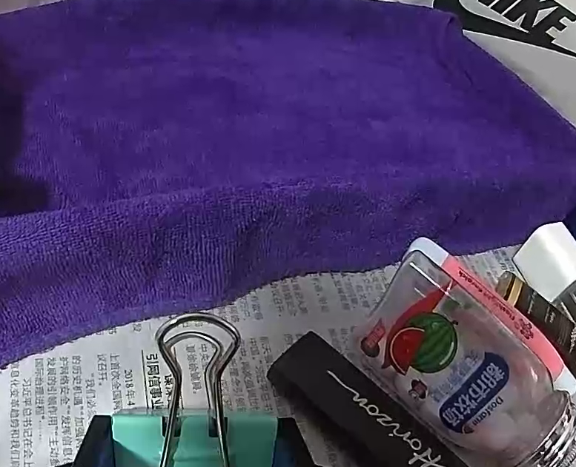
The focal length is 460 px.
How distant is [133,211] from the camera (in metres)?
0.12

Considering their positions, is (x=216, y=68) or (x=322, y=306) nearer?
(x=322, y=306)

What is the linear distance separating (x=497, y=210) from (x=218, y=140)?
0.399 ft

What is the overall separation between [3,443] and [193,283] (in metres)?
0.07

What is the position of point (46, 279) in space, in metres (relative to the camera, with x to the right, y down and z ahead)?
(-0.068, 0.012, 0.115)

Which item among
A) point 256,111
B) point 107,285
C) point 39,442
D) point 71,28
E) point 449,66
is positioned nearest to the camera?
point 39,442

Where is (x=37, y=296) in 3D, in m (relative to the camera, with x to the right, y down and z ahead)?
(-0.072, 0.017, 0.116)

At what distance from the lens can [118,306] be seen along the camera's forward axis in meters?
0.13

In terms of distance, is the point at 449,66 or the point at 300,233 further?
the point at 449,66

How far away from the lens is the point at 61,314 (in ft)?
0.40

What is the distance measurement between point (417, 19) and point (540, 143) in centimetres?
13.9

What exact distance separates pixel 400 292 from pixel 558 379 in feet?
0.24

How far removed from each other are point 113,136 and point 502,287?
0.17m

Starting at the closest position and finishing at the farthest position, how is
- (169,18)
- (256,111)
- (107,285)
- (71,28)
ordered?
1. (107,285)
2. (256,111)
3. (71,28)
4. (169,18)

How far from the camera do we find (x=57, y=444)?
0.10m

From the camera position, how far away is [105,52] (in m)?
0.24

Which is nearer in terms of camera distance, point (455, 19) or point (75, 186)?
point (75, 186)

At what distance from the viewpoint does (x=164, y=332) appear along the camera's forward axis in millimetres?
126

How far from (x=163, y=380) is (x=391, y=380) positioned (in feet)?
0.21

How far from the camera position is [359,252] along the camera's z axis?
15.9cm

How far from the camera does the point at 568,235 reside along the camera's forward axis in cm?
17.0

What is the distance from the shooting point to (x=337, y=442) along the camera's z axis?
0.373 feet

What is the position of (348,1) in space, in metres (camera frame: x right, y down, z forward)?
(0.052, -0.173, 0.307)
